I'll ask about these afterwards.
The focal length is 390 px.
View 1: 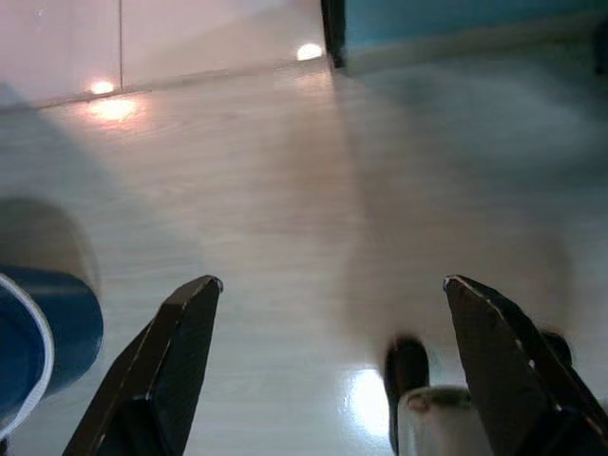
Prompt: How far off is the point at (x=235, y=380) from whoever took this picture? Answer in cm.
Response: 63.9 centimeters

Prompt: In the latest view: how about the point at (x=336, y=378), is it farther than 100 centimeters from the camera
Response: No

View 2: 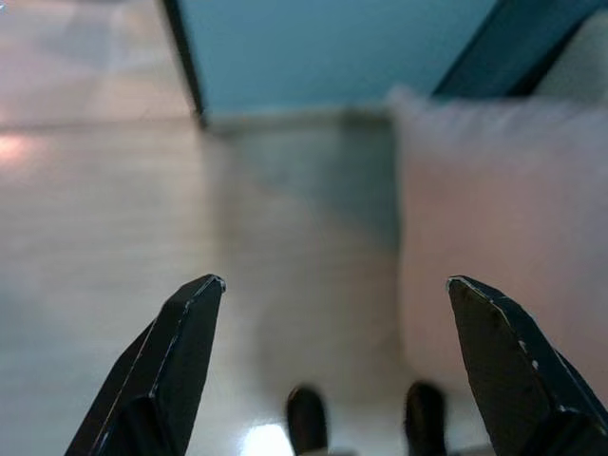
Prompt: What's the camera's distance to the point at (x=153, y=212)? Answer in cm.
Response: 80.3 centimeters

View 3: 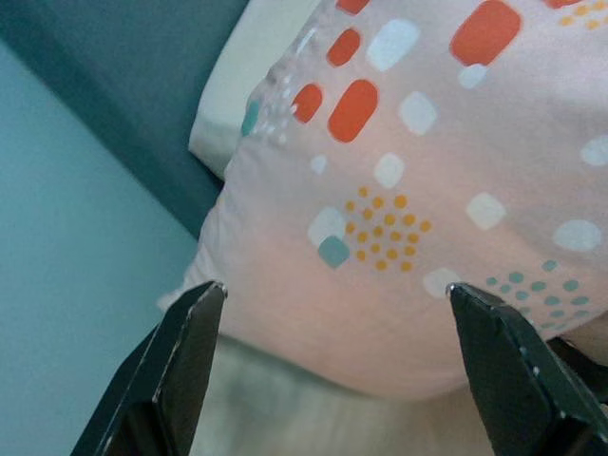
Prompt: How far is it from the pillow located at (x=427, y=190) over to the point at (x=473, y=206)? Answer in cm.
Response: 2.5 centimeters

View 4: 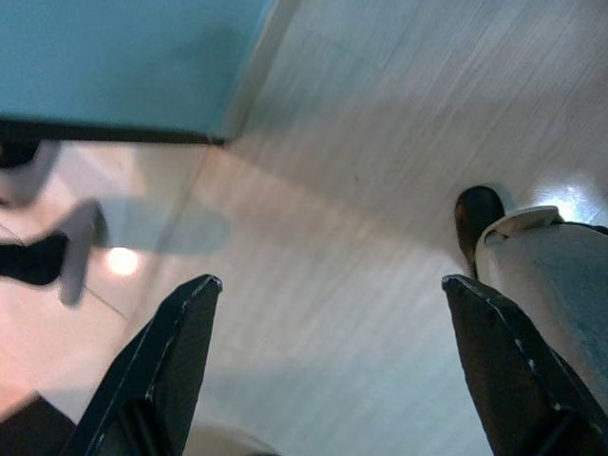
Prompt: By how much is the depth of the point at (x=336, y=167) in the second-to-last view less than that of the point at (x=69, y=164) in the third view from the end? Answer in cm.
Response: 58.6 centimeters

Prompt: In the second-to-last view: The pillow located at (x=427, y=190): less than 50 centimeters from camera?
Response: Yes

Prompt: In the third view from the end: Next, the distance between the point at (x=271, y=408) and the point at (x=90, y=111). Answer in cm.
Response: 73.8 centimeters

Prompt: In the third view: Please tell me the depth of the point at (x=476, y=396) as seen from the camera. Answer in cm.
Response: 9.4 centimeters

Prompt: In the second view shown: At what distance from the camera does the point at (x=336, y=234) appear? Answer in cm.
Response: 80.9 centimeters

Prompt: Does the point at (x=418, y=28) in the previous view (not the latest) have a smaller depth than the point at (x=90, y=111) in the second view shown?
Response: Yes

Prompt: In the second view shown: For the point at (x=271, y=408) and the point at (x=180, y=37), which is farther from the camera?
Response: The point at (x=271, y=408)

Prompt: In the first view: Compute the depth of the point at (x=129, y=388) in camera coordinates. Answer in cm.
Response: 6.8 centimeters

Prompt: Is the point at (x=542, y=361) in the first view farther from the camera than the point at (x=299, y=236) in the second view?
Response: No

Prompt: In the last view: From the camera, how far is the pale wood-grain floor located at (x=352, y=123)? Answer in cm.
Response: 63.1 centimeters

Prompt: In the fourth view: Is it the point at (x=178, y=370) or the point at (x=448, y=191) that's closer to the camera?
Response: The point at (x=178, y=370)

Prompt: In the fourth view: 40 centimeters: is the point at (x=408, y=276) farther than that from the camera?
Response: Yes

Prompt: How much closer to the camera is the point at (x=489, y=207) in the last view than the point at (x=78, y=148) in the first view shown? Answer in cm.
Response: 26.5 centimeters

